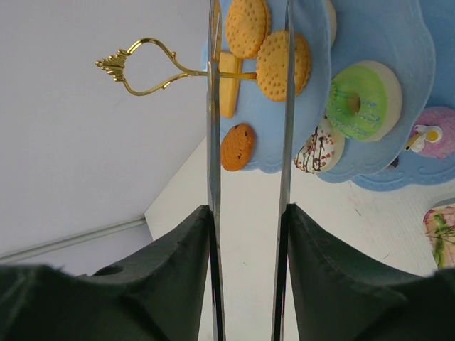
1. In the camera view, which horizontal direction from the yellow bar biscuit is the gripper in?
right
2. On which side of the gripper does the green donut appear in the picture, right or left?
right
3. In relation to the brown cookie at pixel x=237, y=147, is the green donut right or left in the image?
right
